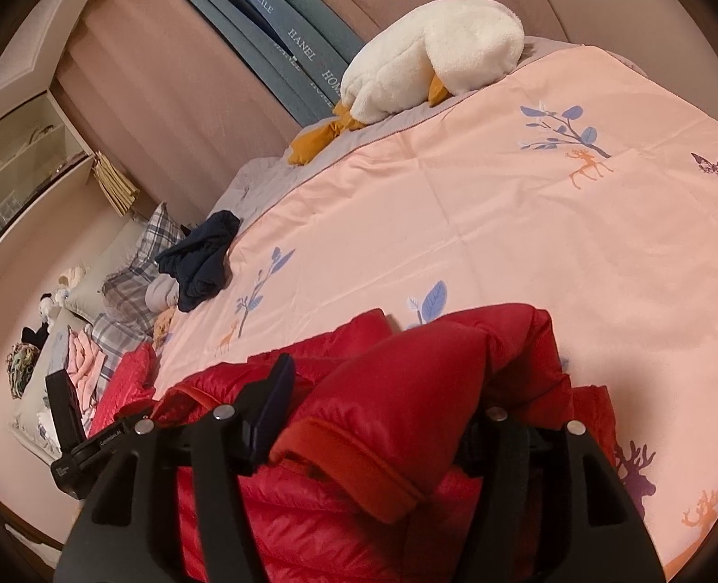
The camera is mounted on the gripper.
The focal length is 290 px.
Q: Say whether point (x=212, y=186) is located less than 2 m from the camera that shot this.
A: yes
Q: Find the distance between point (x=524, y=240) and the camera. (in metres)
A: Maybe 0.228 m.
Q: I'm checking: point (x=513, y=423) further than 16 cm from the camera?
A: no
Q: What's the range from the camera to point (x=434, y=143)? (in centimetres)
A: It's roughly 44.0 cm from the lens.
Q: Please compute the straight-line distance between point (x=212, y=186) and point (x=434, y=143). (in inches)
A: It comes to 52.9 in.
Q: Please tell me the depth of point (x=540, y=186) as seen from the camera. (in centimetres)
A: Looks like 24.6 cm.
